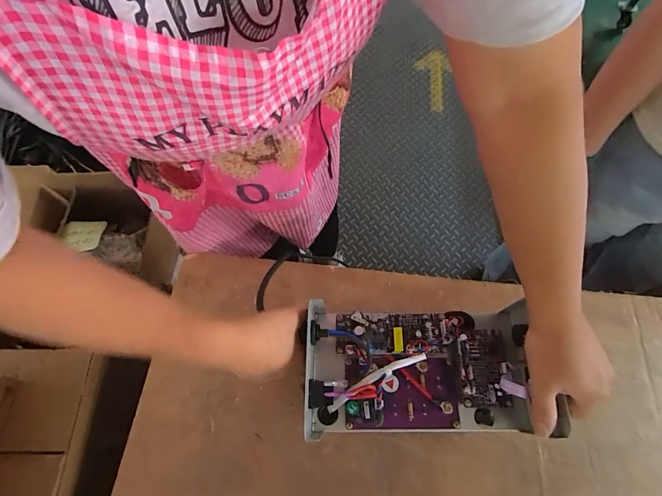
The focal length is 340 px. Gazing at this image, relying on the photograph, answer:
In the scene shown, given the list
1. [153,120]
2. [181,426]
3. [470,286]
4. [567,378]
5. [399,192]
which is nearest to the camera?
[153,120]

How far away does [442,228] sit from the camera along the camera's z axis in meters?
1.286

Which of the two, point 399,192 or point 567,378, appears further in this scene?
point 399,192

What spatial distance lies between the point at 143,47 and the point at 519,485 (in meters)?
0.667

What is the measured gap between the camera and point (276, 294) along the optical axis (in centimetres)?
62.3

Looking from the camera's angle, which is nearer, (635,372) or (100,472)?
(635,372)

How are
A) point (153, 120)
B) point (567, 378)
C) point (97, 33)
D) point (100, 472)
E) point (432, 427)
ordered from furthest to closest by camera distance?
point (100, 472) > point (432, 427) > point (567, 378) > point (153, 120) > point (97, 33)

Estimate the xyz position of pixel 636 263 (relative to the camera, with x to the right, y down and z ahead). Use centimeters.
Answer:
(62.4, 3.2, 65.8)

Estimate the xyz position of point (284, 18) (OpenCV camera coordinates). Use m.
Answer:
(-0.029, -0.147, 0.225)

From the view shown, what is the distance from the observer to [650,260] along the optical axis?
0.633 meters

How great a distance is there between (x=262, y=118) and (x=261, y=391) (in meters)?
0.464

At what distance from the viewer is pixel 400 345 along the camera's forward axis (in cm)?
39.2

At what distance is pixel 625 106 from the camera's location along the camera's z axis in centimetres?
43.1

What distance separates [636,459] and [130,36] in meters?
0.775

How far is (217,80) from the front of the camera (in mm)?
184

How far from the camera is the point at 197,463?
1.693ft

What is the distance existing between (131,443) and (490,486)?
558 mm

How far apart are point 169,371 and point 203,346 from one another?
1.002ft

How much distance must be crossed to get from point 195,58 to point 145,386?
1.799ft

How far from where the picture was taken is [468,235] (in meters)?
1.269

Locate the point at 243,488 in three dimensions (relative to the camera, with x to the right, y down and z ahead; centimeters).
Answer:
(-13.3, 36.9, 50.6)

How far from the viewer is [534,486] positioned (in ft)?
1.575

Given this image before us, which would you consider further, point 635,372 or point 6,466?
point 6,466
